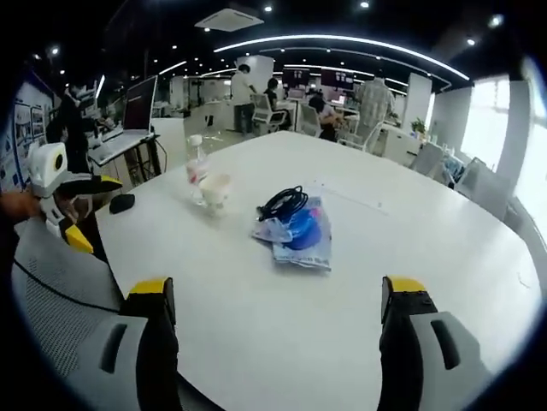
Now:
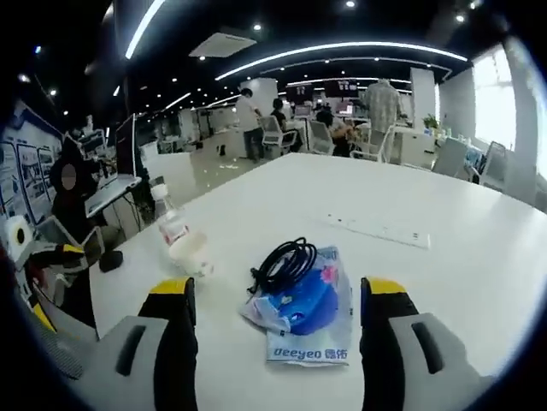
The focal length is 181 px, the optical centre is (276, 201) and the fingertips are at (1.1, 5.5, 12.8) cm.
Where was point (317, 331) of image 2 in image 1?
[307, 248]
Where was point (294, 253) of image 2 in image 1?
[292, 196]
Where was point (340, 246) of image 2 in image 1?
[323, 199]
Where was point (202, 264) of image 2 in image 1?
[225, 196]
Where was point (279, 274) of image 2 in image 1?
[282, 207]
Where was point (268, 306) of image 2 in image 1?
[277, 224]
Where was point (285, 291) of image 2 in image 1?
[285, 219]
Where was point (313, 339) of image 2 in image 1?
[305, 252]
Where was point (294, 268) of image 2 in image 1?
[292, 204]
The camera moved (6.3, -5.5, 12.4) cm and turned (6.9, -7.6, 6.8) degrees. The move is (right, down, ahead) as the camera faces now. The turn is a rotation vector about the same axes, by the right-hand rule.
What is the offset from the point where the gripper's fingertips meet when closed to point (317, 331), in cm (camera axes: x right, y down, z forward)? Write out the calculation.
Same point in image 1: (307, 248)
Lens distortion: too large to triangulate
Depth by eye ≈ 19.2 cm
Right of the camera ≈ 5.4 cm
Down from the camera ≈ 17.4 cm
From the fingertips = (right, down, depth) − fingertips = (5.4, 17.4, 19.2) − (1.1, 5.5, 12.8) = (4.3, 11.9, 6.4) cm
Is that point where the fingertips would close? no
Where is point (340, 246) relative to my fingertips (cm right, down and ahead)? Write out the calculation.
Same point in image 1: (323, 199)
Lens distortion: too large to triangulate
Depth by eye ≈ 34.9 cm
Right of the camera ≈ 13.1 cm
Down from the camera ≈ 9.1 cm
From the fingertips = (right, down, depth) − fingertips = (13.1, 9.1, 34.9) − (1.1, 5.5, 12.8) = (12.0, 3.6, 22.1) cm
Is that point where the fingertips would close? no
